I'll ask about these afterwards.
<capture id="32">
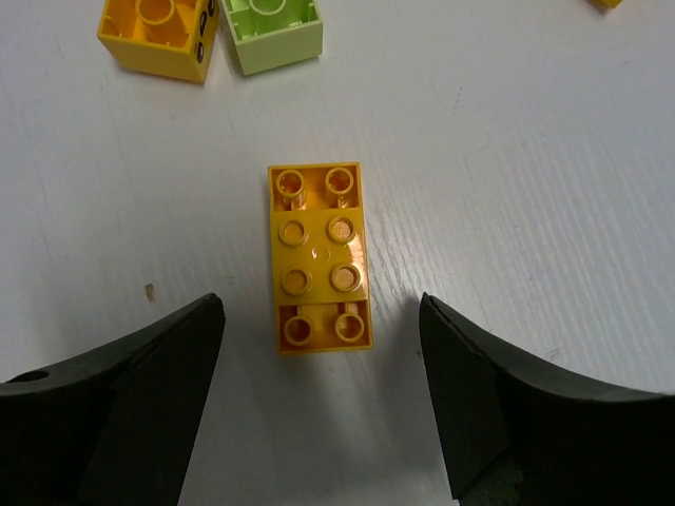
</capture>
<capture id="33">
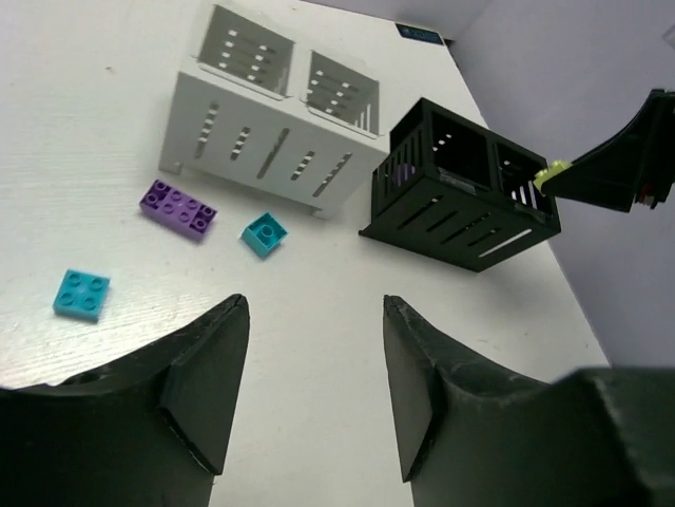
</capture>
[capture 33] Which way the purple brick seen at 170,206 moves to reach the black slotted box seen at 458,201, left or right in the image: right.
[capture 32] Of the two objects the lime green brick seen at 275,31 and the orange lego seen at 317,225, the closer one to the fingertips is the orange lego.
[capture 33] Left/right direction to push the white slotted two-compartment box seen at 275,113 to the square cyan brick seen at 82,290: left.
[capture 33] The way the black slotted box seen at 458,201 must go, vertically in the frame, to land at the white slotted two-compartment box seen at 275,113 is up.
